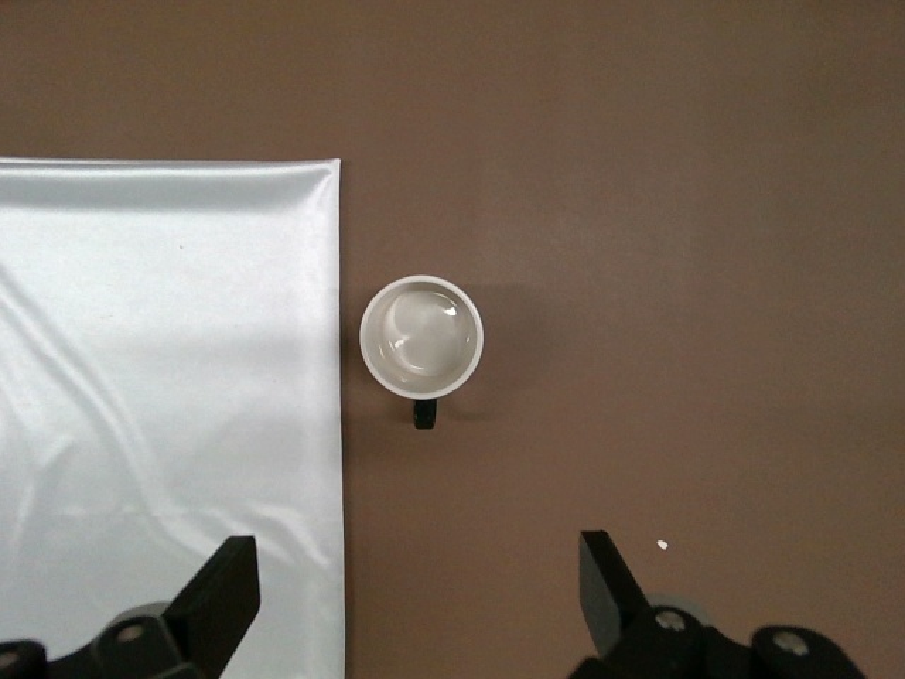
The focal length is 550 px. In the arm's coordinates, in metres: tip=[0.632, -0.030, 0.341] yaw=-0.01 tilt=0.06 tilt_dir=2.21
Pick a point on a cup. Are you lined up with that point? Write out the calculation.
Cup: pixel (422, 331)
Going straight down, the gripper lands at: (455, 382)
Error right in the image ≈ -0.029 m
Error up in the image ≈ 0.048 m
Image right, in the arm's axes = (cos(yaw), sin(yaw)) = (cos(-0.01), sin(-0.01)) = (1.000, -0.010)
Image up, in the arm's axes = (-sin(yaw), cos(yaw)) = (0.010, 1.000)
Move = error right × image right + error up × image up = -0.029 × (1.000, -0.010) + 0.048 × (0.010, 1.000) = (-0.029, 0.048) m
Goal = tip + move = (0.632, -0.030) + (-0.029, 0.048) = (0.603, 0.018) m
Distance to move = √((-0.029)² + 0.048²) = 0.056 m
Lined up (within 0.02 m)? 0.056 ≥ 0.02, so no
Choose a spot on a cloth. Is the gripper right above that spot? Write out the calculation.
Cloth: pixel (171, 289)
Going straight down, the gripper lands at: (455, 382)
Error right in the image ≈ -0.261 m
Error up in the image ≈ 0.090 m
Image right, in the arm's axes = (cos(yaw), sin(yaw)) = (cos(-0.01), sin(-0.01)) = (1.000, -0.010)
Image up, in the arm's axes = (-sin(yaw), cos(yaw)) = (0.010, 1.000)
Move = error right × image right + error up × image up = -0.261 × (1.000, -0.010) + 0.090 × (0.010, 1.000) = (-0.260, 0.093) m
Goal = tip + move = (0.632, -0.030) + (-0.260, 0.093) = (0.372, 0.063) m
Distance to move = √((-0.260)² + 0.093²) = 0.276 m
Lined up (within 0.02 m)? 0.276 ≥ 0.02, so no
